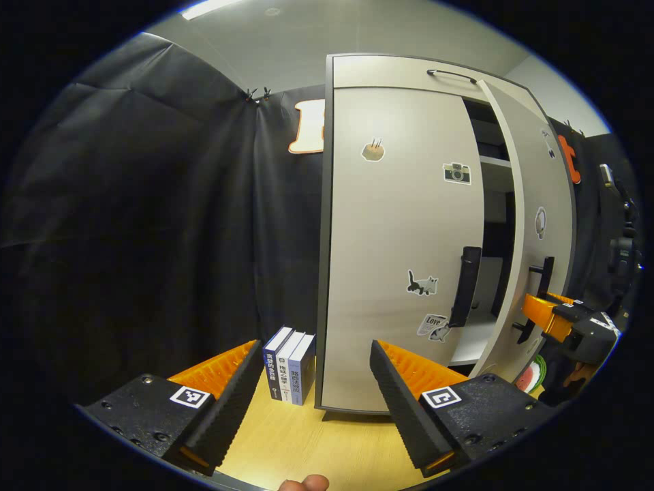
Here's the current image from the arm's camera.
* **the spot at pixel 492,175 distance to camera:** 33.8 centimetres
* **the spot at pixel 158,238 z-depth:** 43.4 centimetres
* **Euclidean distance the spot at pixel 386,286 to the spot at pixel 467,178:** 25.1 centimetres
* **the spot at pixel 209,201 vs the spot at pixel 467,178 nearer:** the spot at pixel 467,178
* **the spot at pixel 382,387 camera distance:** 10.1 centimetres
